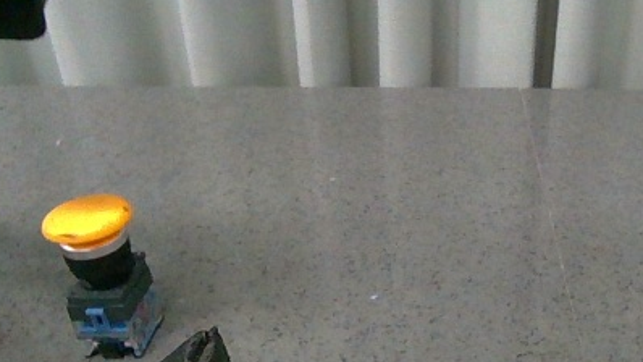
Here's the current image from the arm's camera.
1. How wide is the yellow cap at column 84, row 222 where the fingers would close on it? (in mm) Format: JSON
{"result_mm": 38}
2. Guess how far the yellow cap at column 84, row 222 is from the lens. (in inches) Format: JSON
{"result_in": 11.5}
